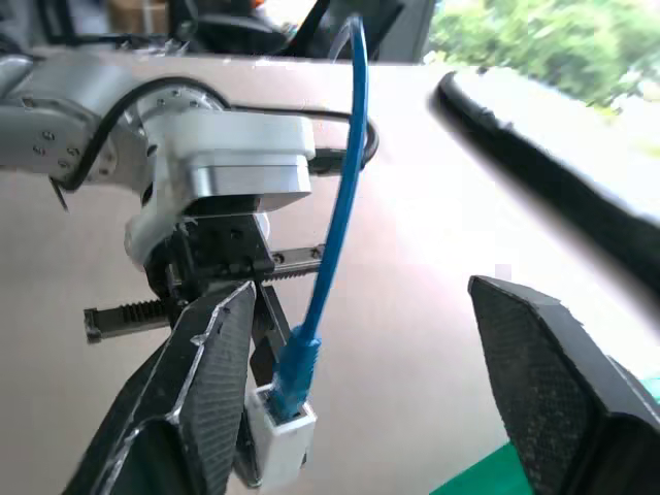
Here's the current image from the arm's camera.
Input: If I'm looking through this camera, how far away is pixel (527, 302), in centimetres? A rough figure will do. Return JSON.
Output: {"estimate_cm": 8}
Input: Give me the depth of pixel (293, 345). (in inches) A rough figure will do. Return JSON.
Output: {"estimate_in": 4}
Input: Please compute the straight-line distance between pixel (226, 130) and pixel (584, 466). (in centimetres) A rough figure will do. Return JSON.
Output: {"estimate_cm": 12}
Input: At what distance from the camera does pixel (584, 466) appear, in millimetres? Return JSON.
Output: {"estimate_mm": 61}
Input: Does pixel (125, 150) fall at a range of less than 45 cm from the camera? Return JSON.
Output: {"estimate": true}
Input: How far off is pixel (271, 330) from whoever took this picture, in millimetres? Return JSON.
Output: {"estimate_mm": 143}
